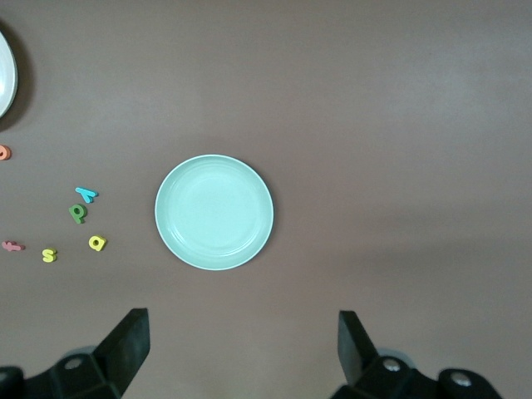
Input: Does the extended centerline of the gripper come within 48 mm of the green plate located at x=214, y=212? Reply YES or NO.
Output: NO
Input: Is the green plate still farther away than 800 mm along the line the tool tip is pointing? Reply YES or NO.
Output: NO
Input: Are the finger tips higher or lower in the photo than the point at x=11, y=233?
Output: lower
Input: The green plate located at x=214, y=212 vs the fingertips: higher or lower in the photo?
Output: higher
